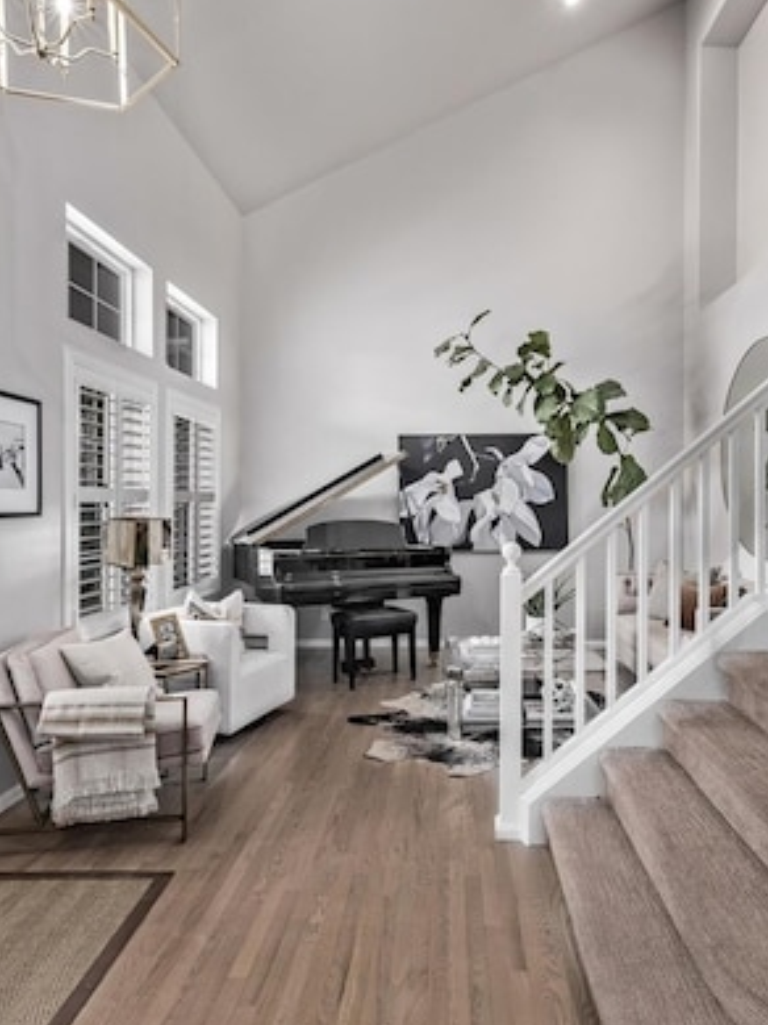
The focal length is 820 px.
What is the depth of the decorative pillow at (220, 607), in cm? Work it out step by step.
Opposite edges: (184, 601), (244, 606)
Physical size ~ 35.9 cm
Size in the image = sqrt((244 - 184)**2 + (606 - 601)**2) = 60 px
Distance = focal length * physical size / size in the image = 820 * 35.9 / 60 = 490.6 cm
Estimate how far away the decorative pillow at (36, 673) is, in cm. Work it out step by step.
Opposite edges: (41, 640), (41, 703)
Physical size ~ 25.2 cm
Size in the image = 703 - 640 = 63 px
Distance = focal length * physical size / size in the image = 820 * 25.2 / 63 = 328.0 cm
